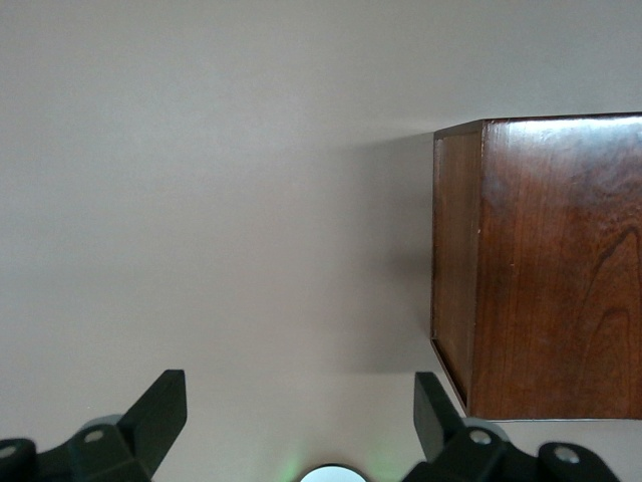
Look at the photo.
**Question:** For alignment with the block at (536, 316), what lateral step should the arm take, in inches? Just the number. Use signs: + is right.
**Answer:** +9.6

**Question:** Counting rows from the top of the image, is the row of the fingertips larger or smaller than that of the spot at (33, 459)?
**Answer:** smaller

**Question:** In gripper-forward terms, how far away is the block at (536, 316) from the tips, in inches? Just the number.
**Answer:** 10.2

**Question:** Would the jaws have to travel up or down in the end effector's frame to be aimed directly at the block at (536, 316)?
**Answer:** down

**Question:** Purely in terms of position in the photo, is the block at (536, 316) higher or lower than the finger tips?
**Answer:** higher

